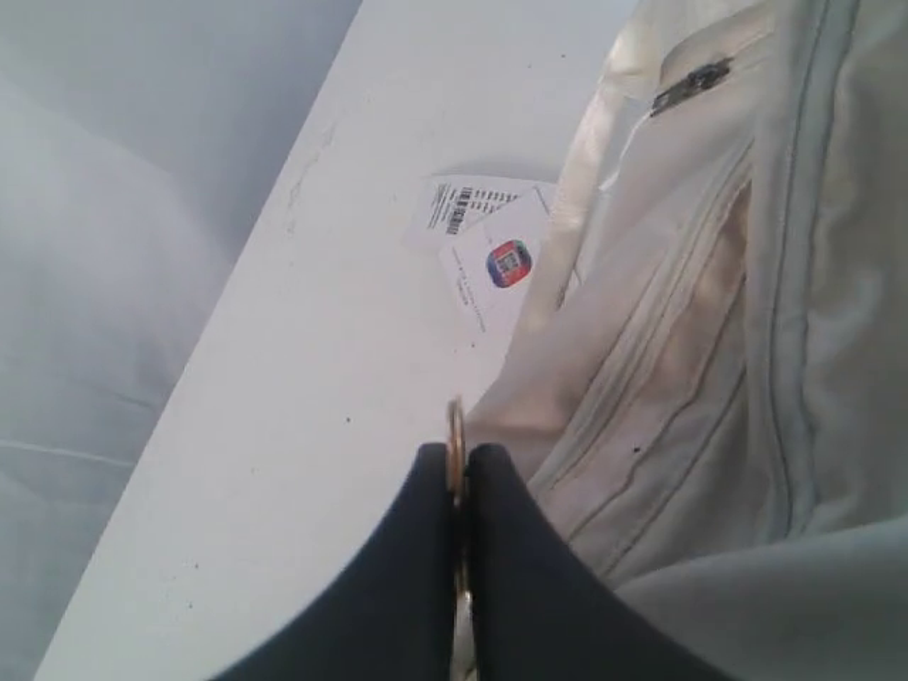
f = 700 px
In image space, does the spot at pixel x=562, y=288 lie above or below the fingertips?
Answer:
Above.
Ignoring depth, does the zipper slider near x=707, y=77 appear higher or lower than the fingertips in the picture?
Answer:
Higher.
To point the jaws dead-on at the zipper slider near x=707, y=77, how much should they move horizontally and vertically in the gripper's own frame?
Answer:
Right: 9.4 centimeters, then up: 6.1 centimeters.
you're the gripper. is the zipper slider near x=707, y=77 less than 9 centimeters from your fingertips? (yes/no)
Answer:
No.
